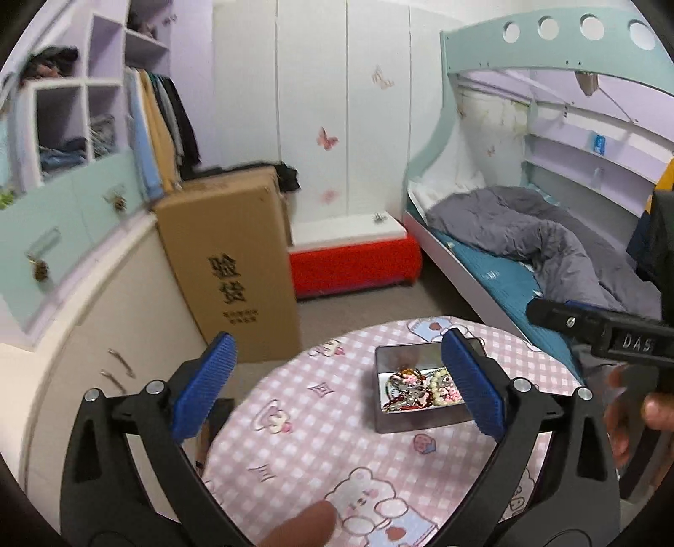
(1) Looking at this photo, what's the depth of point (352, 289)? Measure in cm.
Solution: 150.7 cm
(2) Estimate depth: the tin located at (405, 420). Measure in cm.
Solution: 24.0 cm
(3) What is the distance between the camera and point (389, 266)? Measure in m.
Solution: 1.468 m
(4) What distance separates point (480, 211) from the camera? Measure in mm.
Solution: 1291 mm
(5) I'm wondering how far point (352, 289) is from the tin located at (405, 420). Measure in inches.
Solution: 49.9 in
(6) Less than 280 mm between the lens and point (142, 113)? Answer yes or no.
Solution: no
